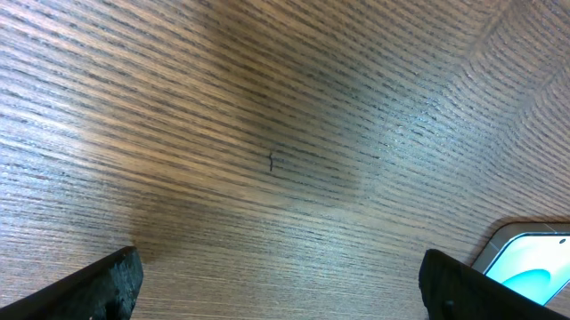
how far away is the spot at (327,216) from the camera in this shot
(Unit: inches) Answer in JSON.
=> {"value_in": 4.3}
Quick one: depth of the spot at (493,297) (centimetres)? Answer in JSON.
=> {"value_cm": 6.4}
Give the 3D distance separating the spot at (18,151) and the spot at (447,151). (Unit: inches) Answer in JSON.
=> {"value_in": 5.3}
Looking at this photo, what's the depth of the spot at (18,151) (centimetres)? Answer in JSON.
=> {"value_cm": 7.4}
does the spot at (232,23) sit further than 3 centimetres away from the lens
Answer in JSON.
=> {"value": true}
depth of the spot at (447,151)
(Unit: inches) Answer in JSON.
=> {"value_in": 4.2}
